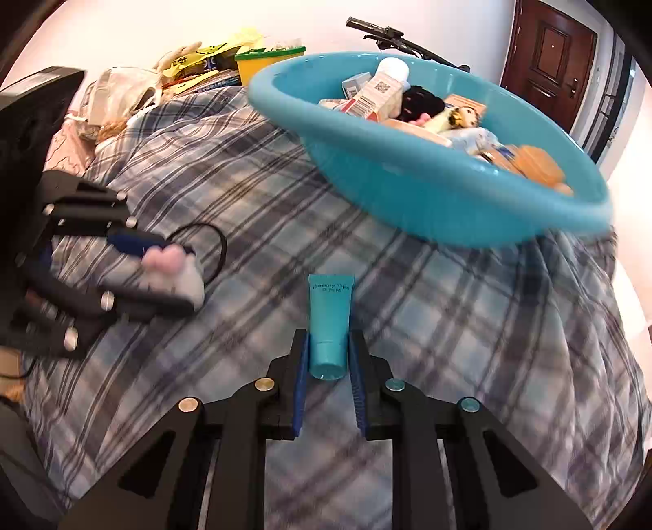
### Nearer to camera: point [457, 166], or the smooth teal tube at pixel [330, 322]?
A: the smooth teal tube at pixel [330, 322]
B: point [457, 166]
B

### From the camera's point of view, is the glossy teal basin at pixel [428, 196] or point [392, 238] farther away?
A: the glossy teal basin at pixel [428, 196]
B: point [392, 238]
B

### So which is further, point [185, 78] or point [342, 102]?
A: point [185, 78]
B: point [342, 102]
A

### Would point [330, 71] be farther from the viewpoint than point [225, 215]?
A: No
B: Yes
B

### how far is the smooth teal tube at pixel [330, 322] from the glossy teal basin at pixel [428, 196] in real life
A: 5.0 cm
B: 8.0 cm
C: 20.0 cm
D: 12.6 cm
B

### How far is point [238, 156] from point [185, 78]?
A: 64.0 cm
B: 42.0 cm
B

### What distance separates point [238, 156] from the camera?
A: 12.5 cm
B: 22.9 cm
B

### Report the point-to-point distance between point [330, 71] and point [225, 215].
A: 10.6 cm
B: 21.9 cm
B

